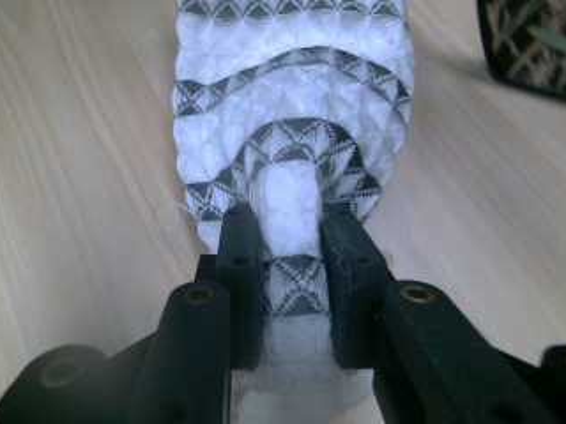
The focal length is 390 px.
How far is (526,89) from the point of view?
155 millimetres

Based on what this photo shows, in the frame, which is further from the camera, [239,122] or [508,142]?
[508,142]

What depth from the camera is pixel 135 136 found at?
0.148m

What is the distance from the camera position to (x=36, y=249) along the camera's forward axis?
134mm

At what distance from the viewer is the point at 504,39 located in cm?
13.7

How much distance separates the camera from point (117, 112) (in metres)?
0.151

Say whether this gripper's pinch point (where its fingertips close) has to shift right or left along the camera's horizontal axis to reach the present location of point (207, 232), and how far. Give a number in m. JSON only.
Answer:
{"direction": "left", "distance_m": 0.022}

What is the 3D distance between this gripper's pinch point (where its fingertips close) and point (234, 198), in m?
0.018

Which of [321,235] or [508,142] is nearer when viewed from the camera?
[321,235]

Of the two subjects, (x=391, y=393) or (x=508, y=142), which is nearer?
(x=391, y=393)

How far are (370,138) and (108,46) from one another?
12.7 centimetres

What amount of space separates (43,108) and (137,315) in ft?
0.314

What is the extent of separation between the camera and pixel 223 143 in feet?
0.354

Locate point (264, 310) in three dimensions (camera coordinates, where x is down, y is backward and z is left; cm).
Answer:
(2.1, -8.3, 0.4)

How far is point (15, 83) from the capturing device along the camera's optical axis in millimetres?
154

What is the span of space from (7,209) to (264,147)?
0.111m

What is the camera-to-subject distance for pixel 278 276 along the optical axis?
0.084 metres

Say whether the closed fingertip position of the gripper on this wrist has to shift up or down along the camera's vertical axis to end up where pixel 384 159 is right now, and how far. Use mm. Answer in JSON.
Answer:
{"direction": "up", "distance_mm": 21}

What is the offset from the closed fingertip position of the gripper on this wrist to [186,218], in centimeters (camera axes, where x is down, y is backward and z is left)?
(-0.4, -2.6, 3.5)

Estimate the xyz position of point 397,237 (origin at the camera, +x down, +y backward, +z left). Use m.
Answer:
(0.009, -0.138, -0.039)

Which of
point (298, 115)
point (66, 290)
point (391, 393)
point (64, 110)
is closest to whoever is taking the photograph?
point (391, 393)

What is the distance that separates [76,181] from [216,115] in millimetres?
69

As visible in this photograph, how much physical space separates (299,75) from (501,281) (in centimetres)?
9.7

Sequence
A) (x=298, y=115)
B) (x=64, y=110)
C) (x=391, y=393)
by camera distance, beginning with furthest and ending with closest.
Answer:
1. (x=64, y=110)
2. (x=298, y=115)
3. (x=391, y=393)

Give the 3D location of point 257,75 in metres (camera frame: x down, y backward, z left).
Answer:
(-0.039, -0.108, 0.007)

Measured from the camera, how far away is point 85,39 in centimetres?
16.1

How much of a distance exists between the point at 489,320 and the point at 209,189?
10.0cm
